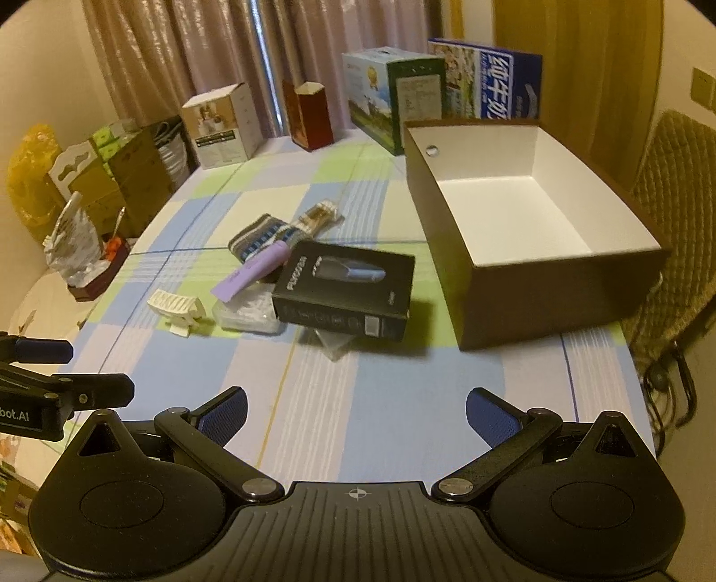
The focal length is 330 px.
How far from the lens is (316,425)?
0.301m

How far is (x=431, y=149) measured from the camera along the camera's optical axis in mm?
494

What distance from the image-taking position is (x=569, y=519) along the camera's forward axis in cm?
4.1

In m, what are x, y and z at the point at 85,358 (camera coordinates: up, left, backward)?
(-0.074, 0.421, -0.390)

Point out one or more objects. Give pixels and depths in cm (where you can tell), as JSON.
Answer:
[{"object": "brown open box", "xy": [537, 286], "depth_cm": 26.1}, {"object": "knitted pouch", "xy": [262, 239]}, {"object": "black FLYCO box", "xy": [344, 291], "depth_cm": 30.5}, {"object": "clear plastic case", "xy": [248, 315]}, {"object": "white rack", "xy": [176, 309], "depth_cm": 36.8}, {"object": "purple tube", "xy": [250, 273], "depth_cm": 38.7}]

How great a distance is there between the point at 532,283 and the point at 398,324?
0.123m

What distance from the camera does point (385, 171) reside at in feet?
1.948

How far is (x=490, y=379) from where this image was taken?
12.02 inches

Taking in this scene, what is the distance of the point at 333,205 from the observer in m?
0.492

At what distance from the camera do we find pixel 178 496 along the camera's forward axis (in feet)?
0.159

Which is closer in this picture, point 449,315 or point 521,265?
point 521,265

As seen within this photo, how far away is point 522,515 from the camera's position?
1.79 inches

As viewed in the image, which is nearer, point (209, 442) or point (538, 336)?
point (209, 442)

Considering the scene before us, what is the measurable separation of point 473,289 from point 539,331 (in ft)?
0.386

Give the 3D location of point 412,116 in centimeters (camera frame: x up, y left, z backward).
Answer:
(37.8, -10.8, -57.0)

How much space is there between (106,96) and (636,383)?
2.438 m

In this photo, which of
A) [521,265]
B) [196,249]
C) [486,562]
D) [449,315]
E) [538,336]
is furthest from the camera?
[196,249]

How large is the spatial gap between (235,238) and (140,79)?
1746mm
